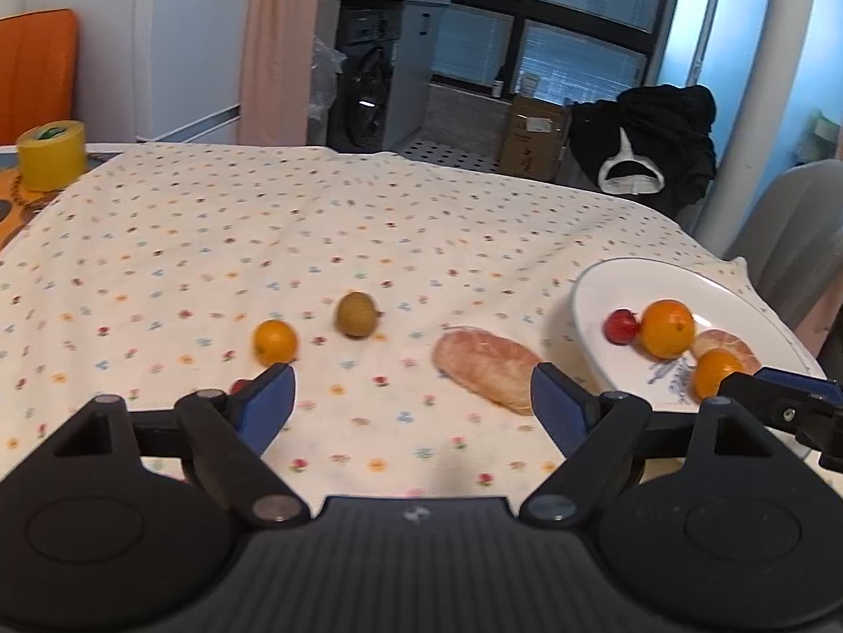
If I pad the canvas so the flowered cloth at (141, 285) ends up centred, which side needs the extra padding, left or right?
Left.
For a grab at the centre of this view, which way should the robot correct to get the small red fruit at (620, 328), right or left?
Right.
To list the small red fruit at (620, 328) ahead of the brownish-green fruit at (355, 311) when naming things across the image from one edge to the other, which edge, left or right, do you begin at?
Right.
